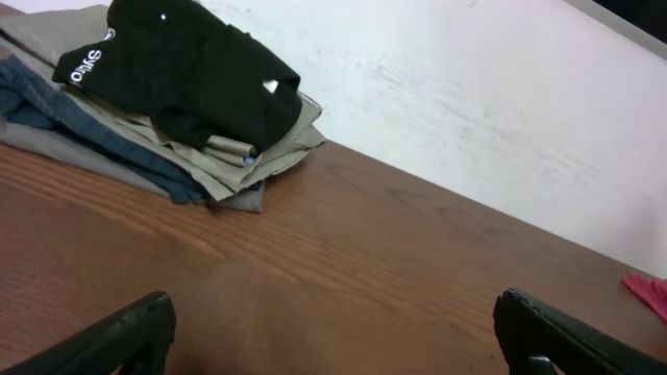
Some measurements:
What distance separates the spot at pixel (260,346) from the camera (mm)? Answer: Close to 255 millimetres.
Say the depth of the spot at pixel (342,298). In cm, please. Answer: Somewhere near 32.7 centimetres.
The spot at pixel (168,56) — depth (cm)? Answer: Roughly 32.9 centimetres.
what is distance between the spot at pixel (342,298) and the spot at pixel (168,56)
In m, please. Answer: About 0.291 metres apart.
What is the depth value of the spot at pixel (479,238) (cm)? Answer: Somewhere near 55.6 centimetres.
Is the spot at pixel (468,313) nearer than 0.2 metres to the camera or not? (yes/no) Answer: No.
